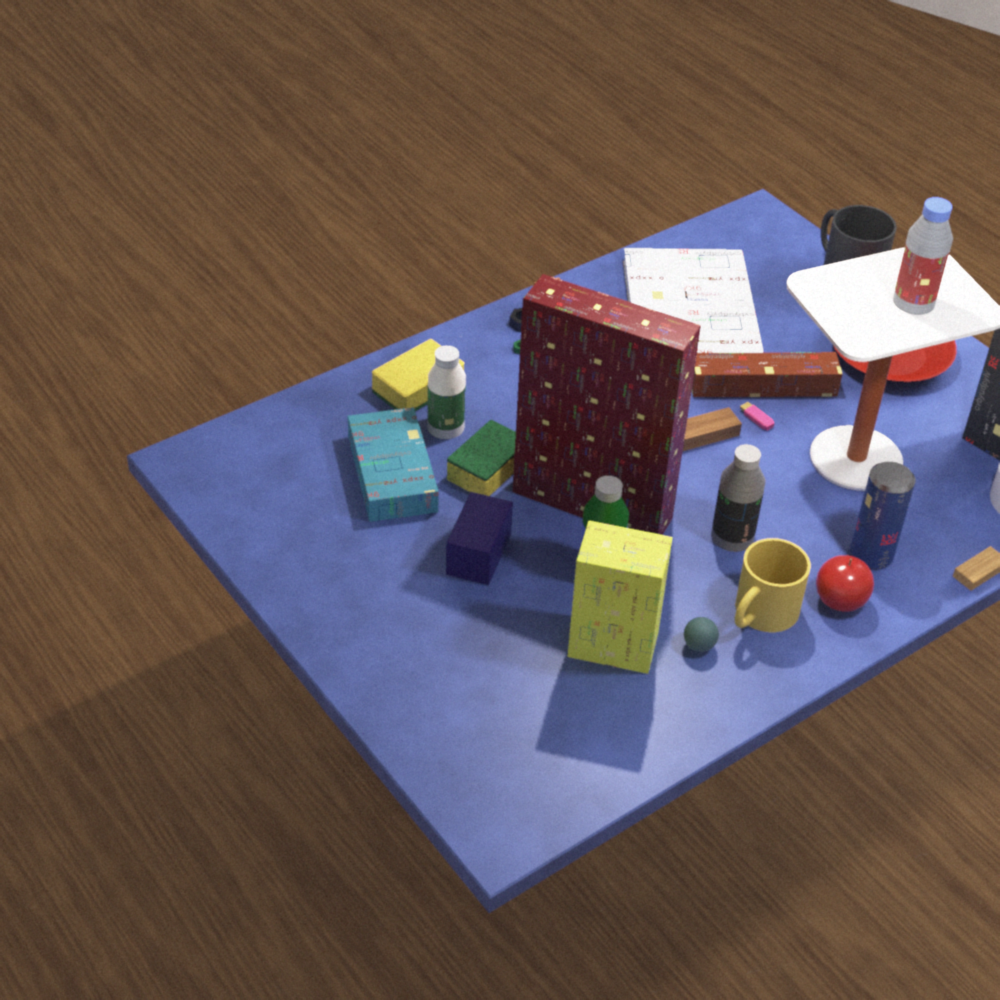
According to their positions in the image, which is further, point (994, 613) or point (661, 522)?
point (994, 613)

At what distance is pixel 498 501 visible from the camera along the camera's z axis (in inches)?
79.42

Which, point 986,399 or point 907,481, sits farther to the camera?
point 986,399

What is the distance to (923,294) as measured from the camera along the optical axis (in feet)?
6.396

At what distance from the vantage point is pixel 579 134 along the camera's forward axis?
3861 mm

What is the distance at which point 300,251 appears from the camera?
11.507 feet

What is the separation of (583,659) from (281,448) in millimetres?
504

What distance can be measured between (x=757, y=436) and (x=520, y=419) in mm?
358

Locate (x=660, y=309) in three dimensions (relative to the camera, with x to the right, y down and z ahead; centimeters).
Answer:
(22.2, -26.3, 234.6)

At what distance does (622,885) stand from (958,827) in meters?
0.520

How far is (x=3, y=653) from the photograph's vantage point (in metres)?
2.712

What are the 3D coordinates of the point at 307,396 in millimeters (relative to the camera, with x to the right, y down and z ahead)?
(-253, -136, 2227)

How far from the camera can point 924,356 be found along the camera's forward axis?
2.323m

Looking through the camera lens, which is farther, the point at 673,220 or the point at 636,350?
the point at 673,220

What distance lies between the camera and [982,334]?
338.4cm

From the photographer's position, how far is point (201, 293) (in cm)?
339.6

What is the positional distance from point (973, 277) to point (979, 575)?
65.24 inches
